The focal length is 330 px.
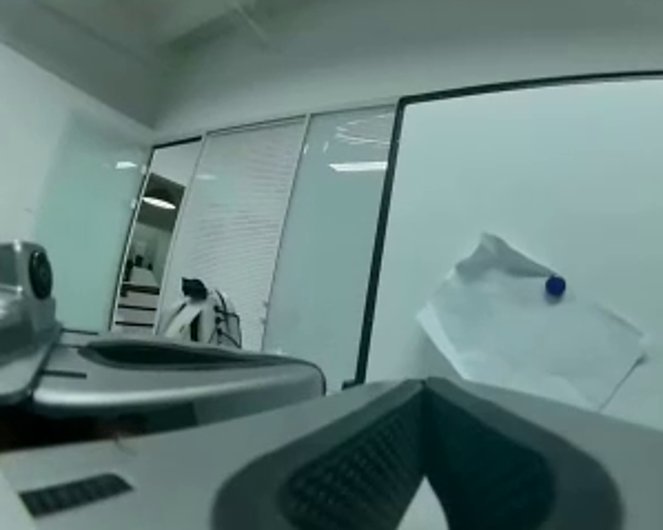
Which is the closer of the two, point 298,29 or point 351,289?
point 351,289

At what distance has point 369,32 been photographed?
74.71 inches

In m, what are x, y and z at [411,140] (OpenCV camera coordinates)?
(0.145, -0.236, 0.594)

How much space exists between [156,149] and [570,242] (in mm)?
3625

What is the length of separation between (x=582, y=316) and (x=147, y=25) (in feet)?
13.06

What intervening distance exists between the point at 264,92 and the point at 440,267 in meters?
2.31

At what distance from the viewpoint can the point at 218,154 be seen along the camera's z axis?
249.5 centimetres

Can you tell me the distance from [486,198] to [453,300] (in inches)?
6.84

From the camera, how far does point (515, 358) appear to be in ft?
1.38

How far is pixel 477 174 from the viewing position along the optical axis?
1.646 feet

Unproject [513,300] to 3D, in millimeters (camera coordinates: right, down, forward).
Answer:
(257, 58, 435)

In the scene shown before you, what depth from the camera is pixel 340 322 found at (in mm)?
1651

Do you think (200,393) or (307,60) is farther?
(307,60)

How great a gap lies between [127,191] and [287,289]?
2225 mm

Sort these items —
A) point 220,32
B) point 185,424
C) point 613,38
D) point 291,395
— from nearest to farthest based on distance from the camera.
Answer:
point 185,424
point 291,395
point 613,38
point 220,32

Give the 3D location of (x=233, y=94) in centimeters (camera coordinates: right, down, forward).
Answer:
(-83.5, -132.2, 252.2)

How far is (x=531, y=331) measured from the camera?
41.3 centimetres

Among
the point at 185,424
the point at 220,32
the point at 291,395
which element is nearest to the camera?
the point at 185,424

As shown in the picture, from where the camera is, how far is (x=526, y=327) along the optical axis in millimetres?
418

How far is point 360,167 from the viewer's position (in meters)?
1.75

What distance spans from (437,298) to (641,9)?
78.74 inches

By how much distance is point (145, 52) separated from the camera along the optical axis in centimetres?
296.3

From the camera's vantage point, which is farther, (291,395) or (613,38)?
(613,38)
